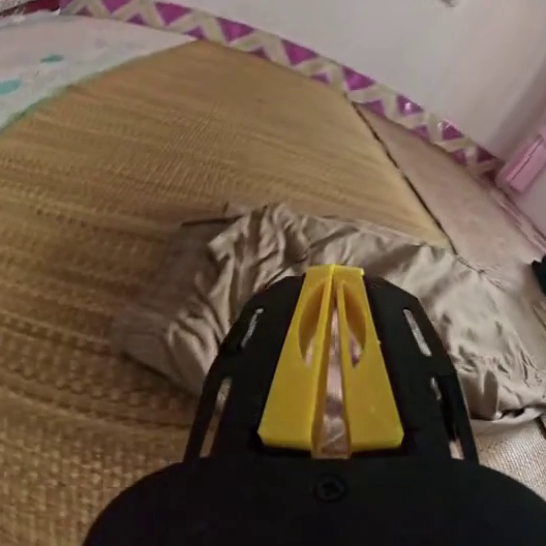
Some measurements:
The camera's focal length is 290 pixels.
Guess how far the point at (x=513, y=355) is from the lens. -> It's roughly 53.5 cm from the lens.
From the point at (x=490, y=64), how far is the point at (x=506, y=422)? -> 330.7 cm or so.
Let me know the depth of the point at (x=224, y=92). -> 108.6 cm or so.
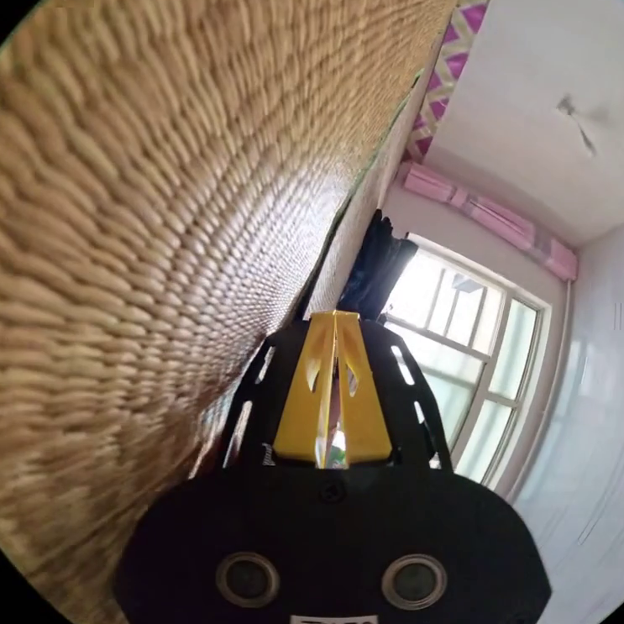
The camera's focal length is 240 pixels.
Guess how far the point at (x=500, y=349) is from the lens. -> It's roughly 264.8 cm from the lens.
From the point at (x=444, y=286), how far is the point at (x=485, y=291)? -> 68.9 cm or so.
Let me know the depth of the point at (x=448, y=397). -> 272.7 cm or so.
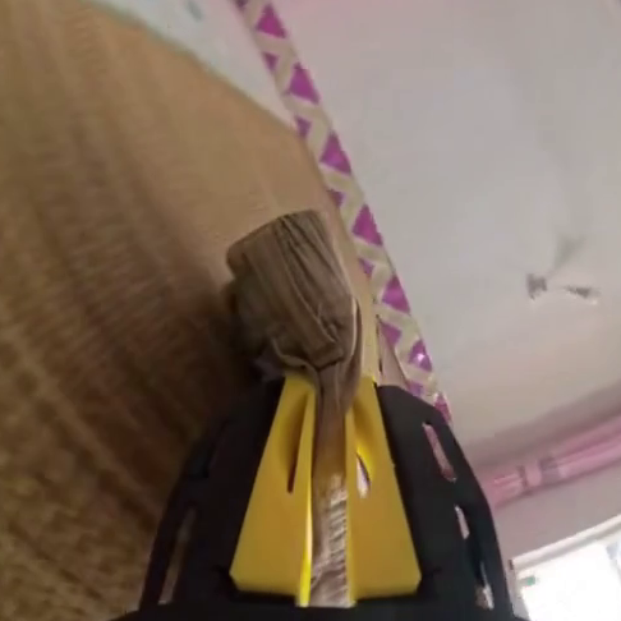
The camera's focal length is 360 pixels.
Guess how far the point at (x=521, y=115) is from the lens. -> It's roughly 217.0 cm from the lens.
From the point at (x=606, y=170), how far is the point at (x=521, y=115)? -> 85.7 cm or so.
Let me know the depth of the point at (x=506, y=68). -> 205.0 cm or so.
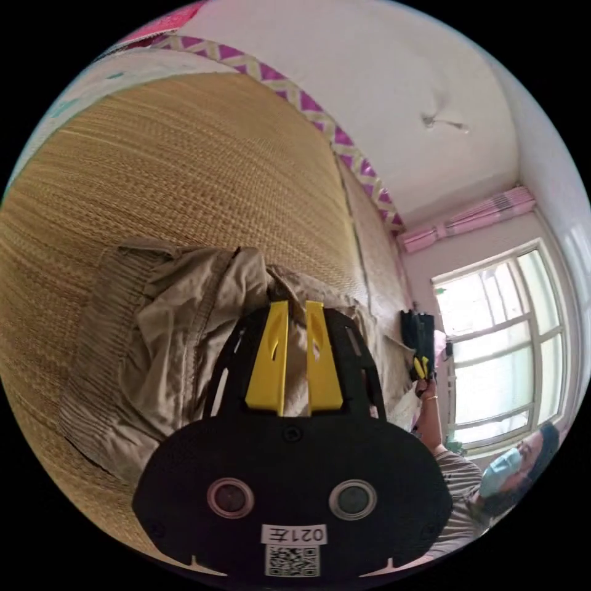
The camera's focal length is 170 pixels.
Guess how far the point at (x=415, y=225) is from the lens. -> It's roughly 277.0 cm from the lens.
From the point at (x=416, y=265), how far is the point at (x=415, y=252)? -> 26.8 cm or so.
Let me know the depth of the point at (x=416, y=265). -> 271.3 cm or so.
